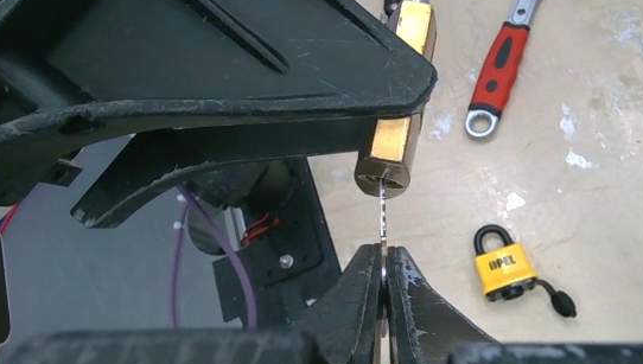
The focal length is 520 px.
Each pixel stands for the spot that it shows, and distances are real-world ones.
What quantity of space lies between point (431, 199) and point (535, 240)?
0.348ft

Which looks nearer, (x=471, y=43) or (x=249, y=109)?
(x=249, y=109)

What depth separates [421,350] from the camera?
7.3 cm

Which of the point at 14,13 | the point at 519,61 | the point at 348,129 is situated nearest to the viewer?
the point at 14,13

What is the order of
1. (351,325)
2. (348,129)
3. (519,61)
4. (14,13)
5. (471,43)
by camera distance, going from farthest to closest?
(471,43)
(519,61)
(348,129)
(14,13)
(351,325)

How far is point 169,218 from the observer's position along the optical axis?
23.72 inches

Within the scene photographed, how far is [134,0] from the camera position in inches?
4.98

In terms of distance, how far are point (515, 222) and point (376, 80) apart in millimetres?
378

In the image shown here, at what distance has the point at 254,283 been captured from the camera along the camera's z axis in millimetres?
533

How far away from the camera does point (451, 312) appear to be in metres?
0.09

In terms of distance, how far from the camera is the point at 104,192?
19.5 centimetres

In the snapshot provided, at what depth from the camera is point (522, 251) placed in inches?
16.74

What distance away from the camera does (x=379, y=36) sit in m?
0.12

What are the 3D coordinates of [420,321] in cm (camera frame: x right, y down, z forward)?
(1.7, 2.3, 8.5)

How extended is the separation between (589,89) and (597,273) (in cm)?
18.0

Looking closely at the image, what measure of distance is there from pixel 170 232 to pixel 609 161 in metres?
0.46

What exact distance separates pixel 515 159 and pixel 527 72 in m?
0.10

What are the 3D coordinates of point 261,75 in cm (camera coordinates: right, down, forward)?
(-1.4, -2.5, 12.5)

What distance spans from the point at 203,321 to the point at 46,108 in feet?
1.50

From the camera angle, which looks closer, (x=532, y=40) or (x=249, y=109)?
(x=249, y=109)

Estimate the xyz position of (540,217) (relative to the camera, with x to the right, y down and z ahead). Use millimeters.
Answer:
(200, 33, 450)

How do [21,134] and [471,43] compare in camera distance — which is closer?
[21,134]

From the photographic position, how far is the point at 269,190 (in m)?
0.52
